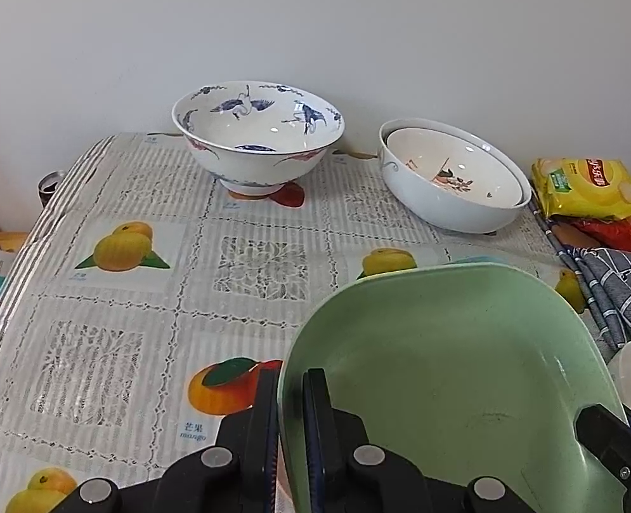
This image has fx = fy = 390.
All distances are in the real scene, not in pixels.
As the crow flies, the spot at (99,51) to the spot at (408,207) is 0.433 m.
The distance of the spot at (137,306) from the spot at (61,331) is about 0.068 m.
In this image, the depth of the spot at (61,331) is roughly 0.253 m.
